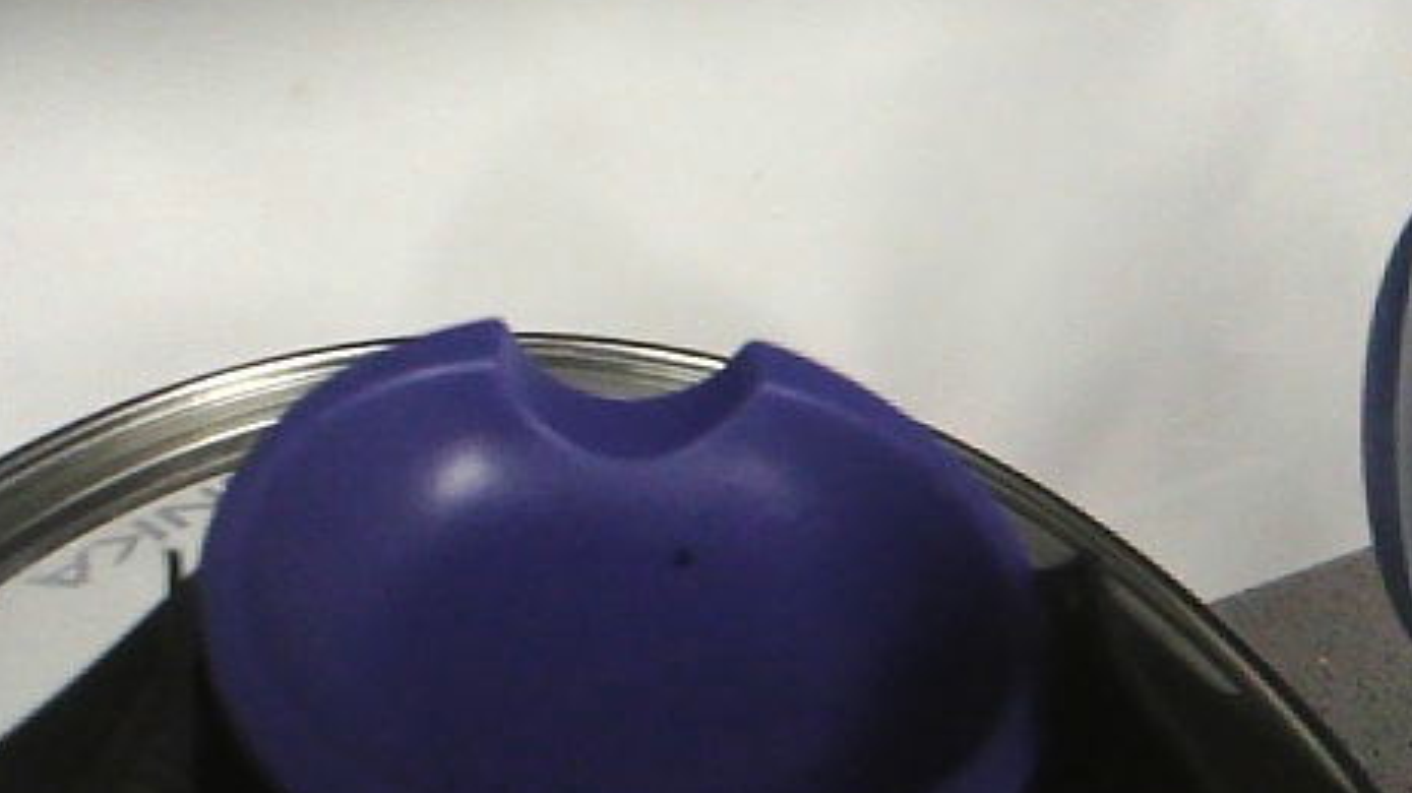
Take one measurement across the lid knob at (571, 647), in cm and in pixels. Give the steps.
Real size ≈ 5.6 cm
Endpoints: (201, 615), (1036, 689)
Size in pixels = sqrt((1036 - 201)^2 + (689 - 615)^2) = 838 px
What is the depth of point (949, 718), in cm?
10.6
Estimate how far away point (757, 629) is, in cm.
11.6
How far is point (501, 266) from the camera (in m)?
0.33
